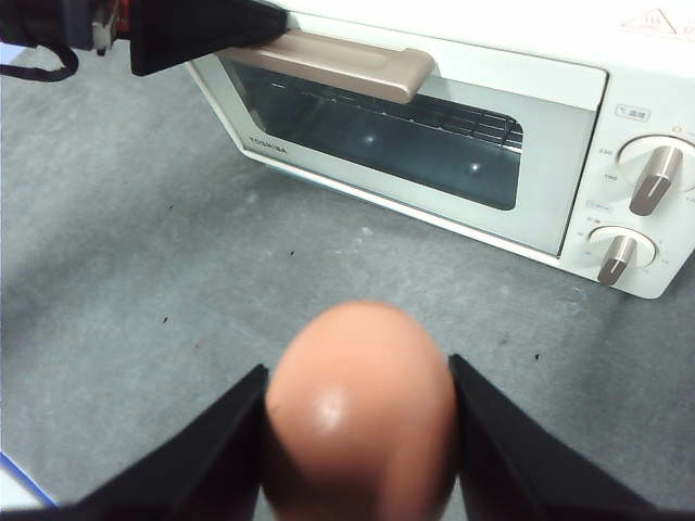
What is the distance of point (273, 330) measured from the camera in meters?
0.400

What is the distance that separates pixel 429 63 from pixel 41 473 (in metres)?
0.410

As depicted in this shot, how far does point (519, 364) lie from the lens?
13.61 inches

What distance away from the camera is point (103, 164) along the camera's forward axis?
0.546 m

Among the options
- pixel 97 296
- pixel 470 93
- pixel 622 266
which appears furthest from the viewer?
pixel 97 296

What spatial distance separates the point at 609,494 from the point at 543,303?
0.312 metres

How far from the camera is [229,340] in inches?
15.88

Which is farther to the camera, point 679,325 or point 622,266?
point 679,325

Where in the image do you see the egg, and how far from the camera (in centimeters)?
(358, 435), 8.6 centimeters

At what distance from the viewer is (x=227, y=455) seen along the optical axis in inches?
3.36

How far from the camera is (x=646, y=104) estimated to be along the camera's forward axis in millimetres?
207

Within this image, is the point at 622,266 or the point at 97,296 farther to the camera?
the point at 97,296

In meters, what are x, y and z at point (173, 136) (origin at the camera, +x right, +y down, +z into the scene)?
(-0.203, -0.136, 0.545)

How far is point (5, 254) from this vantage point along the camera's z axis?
507mm

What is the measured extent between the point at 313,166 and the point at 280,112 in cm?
6.4

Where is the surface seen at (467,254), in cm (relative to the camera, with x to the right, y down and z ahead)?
(9.0, -0.4, 39.6)

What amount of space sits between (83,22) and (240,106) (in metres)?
0.183

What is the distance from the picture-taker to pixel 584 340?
34.4cm
